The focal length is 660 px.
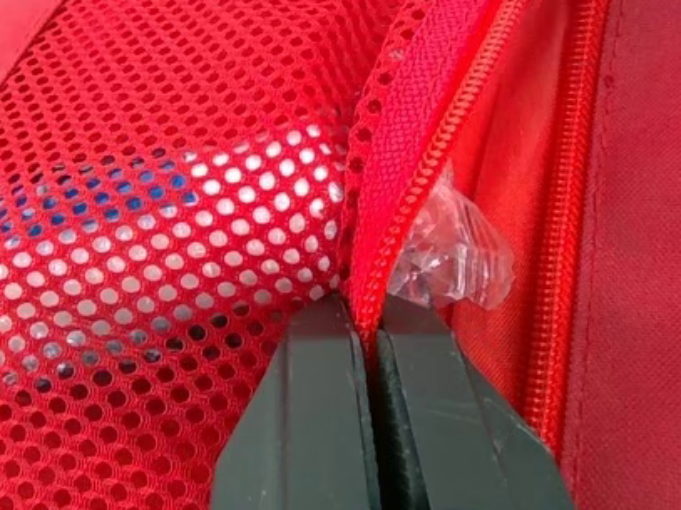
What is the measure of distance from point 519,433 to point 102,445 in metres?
0.063

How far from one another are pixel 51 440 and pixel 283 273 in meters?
0.045

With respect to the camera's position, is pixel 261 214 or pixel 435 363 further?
pixel 261 214

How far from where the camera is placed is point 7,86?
0.136 metres

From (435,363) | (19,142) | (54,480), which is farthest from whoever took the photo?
(19,142)

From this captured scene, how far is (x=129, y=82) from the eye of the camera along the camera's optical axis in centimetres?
12.5

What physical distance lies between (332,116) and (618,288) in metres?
0.055

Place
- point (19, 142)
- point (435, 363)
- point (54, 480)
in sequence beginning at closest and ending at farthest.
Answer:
point (435, 363)
point (54, 480)
point (19, 142)

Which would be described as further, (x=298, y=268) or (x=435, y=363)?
(x=298, y=268)

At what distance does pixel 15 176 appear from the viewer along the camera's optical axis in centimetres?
11.8

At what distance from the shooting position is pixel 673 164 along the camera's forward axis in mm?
122

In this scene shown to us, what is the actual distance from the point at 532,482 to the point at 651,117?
91 millimetres

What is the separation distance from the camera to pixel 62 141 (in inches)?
4.72

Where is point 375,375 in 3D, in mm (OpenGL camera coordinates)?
(4, -14, -76)

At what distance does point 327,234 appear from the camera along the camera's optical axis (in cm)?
10.3

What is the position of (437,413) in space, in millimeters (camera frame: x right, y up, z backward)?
(9, -15, -65)

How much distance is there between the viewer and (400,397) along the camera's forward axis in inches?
2.67

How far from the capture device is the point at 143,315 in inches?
4.10

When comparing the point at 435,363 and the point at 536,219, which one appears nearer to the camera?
the point at 435,363

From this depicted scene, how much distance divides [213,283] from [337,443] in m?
0.048

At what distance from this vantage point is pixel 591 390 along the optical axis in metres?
0.105

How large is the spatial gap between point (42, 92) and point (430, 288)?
0.287 ft

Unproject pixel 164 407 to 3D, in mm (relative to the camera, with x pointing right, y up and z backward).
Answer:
(-27, -23, -101)
